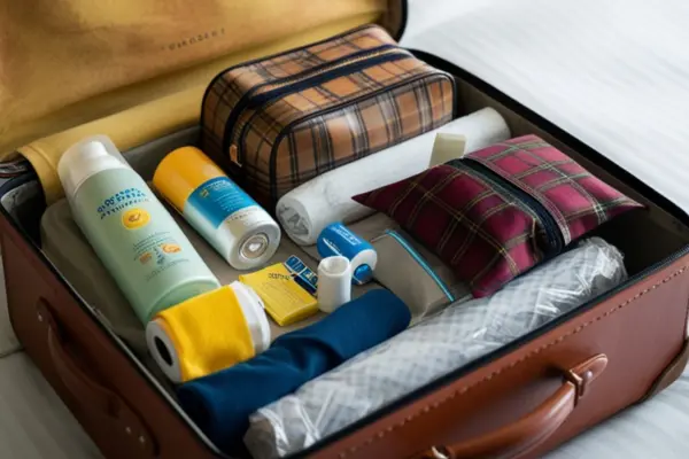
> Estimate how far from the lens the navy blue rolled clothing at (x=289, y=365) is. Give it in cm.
119.2 centimetres.
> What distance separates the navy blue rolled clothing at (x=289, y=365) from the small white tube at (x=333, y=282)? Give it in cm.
9.9 centimetres.
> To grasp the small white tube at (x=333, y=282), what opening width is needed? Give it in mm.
26 millimetres.
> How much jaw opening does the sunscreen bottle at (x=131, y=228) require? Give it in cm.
6.7 centimetres.
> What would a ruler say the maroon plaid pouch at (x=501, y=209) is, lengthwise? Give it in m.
0.236 metres.
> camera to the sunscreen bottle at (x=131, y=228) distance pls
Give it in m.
1.291 metres.
